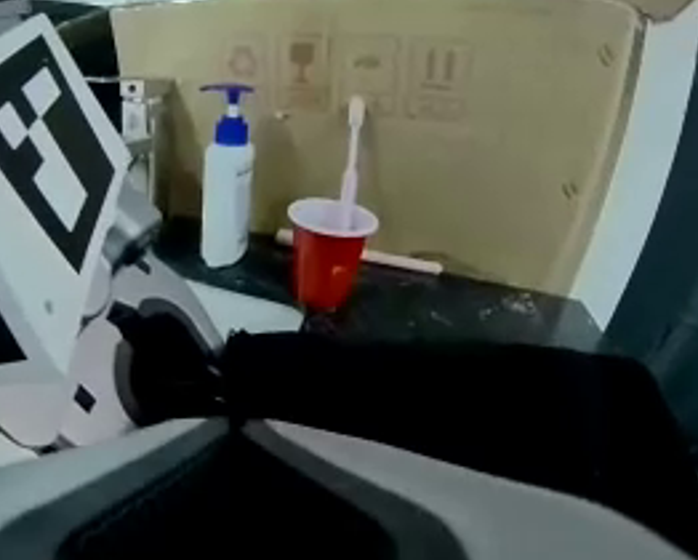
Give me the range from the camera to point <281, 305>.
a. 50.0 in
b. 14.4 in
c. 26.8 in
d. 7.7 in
b

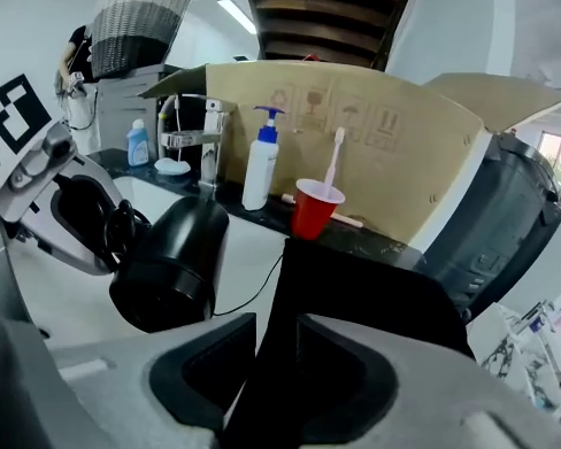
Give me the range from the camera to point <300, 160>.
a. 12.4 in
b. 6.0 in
a

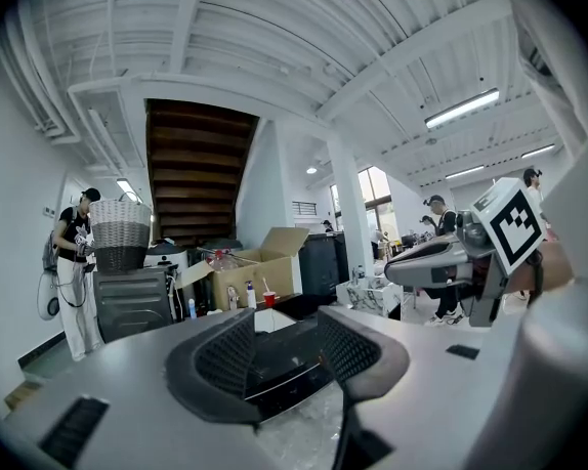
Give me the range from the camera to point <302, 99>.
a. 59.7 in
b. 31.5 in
a

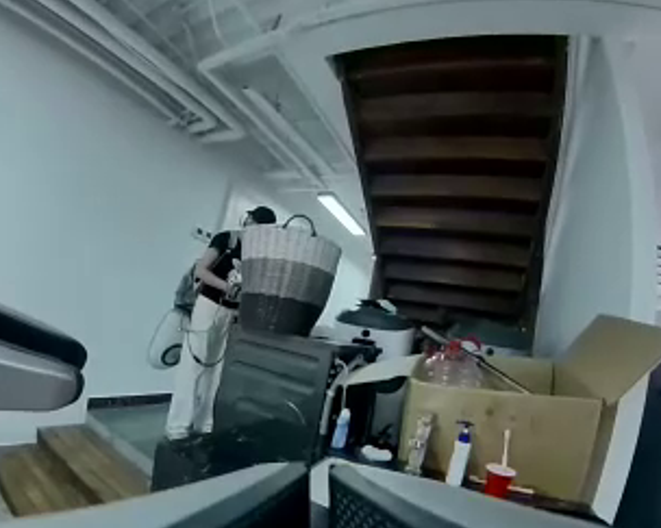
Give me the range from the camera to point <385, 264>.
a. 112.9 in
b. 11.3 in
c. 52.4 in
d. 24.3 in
a

